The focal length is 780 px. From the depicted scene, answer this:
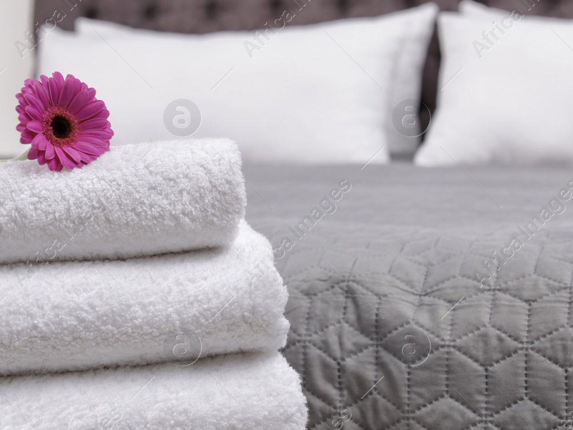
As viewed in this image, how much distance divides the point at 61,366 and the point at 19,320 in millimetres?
40

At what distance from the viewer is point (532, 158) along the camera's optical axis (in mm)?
1411

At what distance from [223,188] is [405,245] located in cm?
29

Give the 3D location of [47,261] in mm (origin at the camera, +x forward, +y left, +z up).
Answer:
(458, 140, -27)

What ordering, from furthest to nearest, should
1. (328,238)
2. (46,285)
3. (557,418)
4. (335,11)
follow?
(335,11), (328,238), (557,418), (46,285)

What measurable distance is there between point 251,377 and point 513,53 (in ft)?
3.84

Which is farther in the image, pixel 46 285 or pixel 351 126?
pixel 351 126

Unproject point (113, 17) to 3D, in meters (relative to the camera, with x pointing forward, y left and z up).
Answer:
(2.01, 0.45, 0.51)

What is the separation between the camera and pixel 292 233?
75 cm

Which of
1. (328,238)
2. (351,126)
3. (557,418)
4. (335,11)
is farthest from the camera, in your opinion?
(335,11)

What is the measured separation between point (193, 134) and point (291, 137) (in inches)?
8.0

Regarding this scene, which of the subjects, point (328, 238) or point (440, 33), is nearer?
point (328, 238)

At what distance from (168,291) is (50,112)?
127mm

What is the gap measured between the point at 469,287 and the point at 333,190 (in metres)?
0.52

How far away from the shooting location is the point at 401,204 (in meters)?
1.00

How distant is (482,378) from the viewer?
59cm

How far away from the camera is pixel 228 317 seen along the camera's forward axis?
0.45 meters

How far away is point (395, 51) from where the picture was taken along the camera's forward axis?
1.65 m

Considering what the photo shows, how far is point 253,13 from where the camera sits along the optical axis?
193cm

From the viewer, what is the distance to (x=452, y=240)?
0.70m

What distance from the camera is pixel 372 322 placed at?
2.06 ft

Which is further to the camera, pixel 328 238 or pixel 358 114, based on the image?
pixel 358 114

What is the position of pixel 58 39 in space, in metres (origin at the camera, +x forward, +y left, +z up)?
(1.79, 0.52, 0.40)
